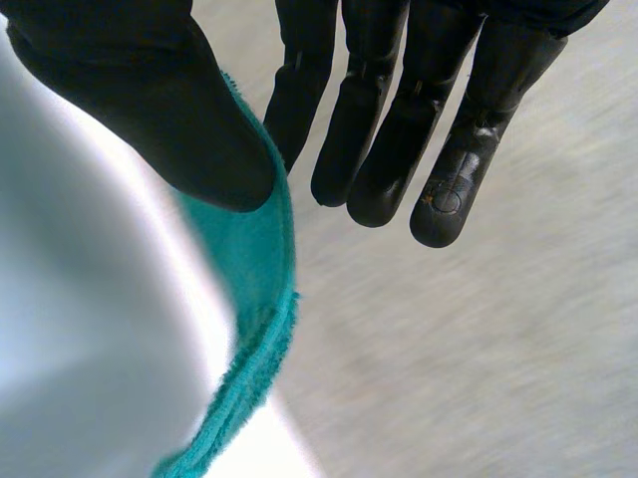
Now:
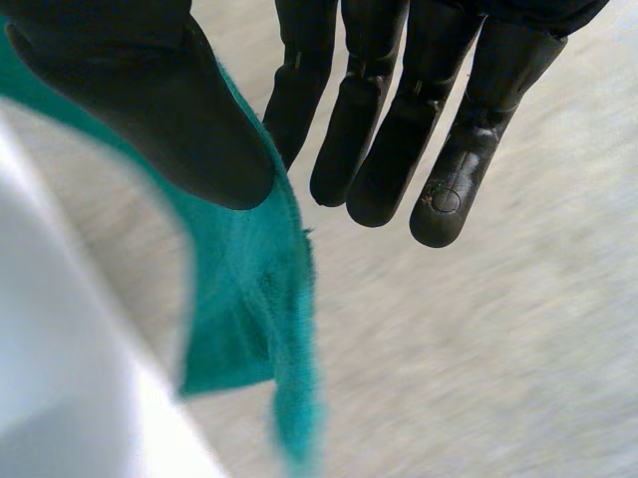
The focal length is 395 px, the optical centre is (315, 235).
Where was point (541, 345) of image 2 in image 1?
[632, 345]
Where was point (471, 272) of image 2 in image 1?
[556, 266]
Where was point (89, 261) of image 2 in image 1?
[182, 239]
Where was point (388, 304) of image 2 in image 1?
[467, 293]
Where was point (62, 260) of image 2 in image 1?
[159, 237]
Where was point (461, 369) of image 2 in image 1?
[540, 364]
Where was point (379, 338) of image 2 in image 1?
[456, 326]
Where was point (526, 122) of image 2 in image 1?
[629, 111]
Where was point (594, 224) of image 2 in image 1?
out of view
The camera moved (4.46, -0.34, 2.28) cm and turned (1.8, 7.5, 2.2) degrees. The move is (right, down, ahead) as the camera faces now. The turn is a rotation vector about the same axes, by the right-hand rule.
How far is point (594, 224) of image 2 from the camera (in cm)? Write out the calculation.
Match in image 1: out of view, so can't triangulate
Depth ≈ 57.7 cm
